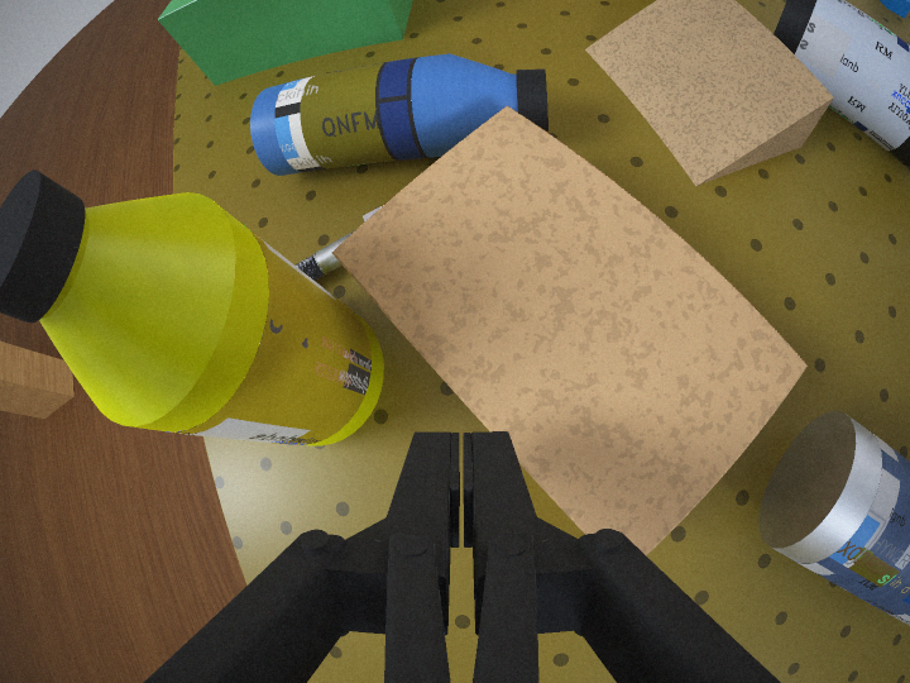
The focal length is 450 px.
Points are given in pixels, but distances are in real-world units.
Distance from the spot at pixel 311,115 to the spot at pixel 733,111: 20.4cm
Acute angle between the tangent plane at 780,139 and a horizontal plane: 89°
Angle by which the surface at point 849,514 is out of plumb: 72°
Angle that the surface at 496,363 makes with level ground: 0°
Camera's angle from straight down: 18°
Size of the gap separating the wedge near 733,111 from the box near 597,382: 5.9cm
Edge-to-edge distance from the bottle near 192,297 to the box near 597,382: 1.1cm
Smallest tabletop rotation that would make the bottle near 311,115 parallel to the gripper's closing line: 4°
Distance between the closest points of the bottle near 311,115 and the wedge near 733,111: 5.0cm
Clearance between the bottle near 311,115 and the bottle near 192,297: 6.7cm
